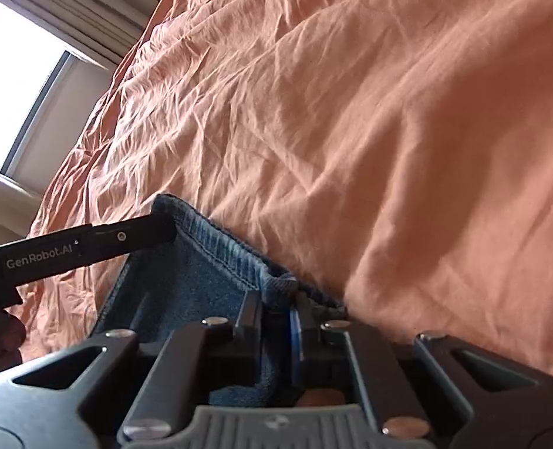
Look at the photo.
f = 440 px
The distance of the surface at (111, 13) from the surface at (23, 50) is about 447 millimetres.
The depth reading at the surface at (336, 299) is 144 millimetres.
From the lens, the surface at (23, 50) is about 1456 millimetres away.
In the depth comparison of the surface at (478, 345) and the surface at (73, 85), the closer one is the surface at (478, 345).
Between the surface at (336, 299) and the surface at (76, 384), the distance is 95 millimetres.
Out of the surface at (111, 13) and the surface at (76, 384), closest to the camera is the surface at (76, 384).
